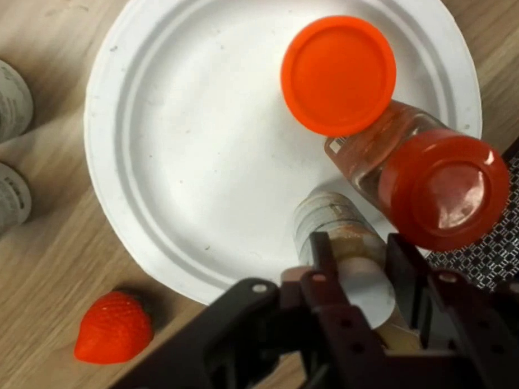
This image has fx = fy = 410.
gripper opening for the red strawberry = 4cm
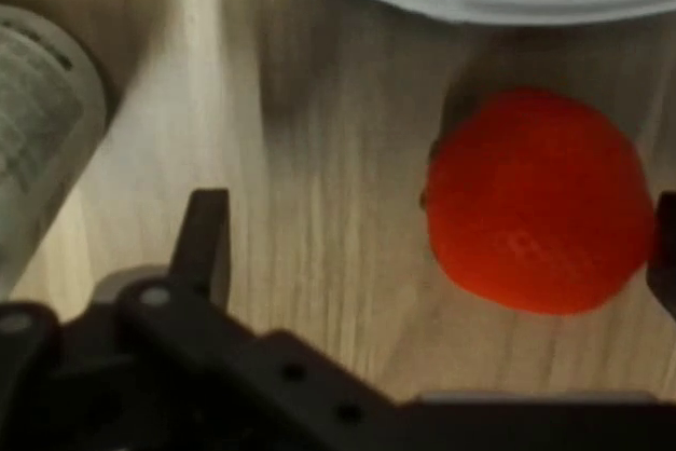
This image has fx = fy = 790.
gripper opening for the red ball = 4cm
